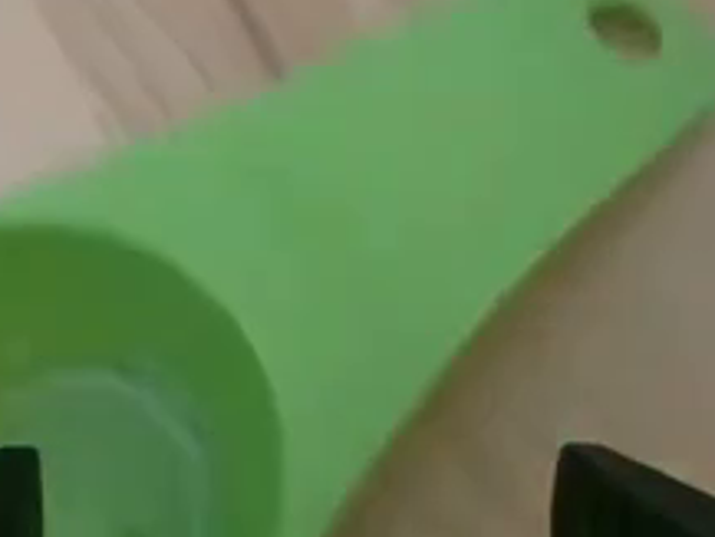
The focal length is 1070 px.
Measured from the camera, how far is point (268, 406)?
117mm

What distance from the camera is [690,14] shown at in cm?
15.3

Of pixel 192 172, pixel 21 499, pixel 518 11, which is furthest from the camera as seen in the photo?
pixel 518 11

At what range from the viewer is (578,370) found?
5.52 inches

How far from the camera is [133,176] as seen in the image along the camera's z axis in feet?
0.400

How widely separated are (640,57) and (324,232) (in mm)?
55

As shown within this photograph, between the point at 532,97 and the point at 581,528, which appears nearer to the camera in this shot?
the point at 581,528

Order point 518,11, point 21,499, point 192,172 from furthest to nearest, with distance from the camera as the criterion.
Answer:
point 518,11
point 192,172
point 21,499

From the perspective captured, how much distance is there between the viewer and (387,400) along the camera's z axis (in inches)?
4.72

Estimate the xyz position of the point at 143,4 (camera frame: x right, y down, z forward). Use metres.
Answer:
(-0.032, -0.039, 0.158)

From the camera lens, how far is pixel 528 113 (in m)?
0.140

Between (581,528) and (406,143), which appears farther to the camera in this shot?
(406,143)

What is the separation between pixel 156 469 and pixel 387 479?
0.030 metres

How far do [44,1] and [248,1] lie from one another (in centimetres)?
3.1

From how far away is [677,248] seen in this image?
14.4cm

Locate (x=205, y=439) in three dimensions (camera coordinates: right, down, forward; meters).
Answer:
(-0.020, 0.022, 0.137)

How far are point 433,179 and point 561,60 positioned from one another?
27 millimetres

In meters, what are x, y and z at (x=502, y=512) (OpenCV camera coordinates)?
(0.018, 0.031, 0.136)

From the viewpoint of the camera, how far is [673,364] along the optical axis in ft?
0.460

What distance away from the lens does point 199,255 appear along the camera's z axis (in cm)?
11.8

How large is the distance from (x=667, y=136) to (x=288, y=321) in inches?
2.33

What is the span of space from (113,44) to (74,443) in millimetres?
59

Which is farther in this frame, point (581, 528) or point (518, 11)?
point (518, 11)
